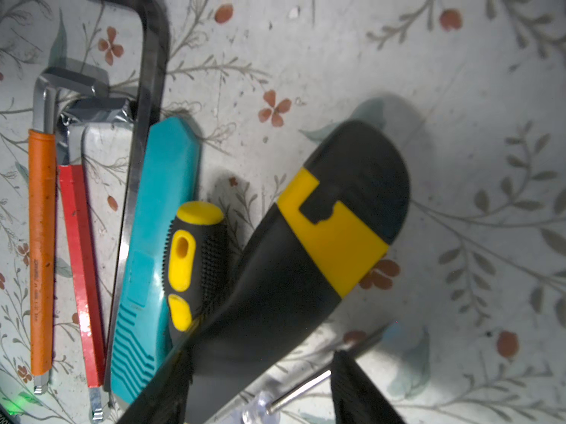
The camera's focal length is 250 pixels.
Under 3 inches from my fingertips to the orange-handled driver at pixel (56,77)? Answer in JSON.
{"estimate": false}
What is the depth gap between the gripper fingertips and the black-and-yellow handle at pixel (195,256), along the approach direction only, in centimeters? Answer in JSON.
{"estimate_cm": 2.0}
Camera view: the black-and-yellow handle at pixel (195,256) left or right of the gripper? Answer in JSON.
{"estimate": "left"}
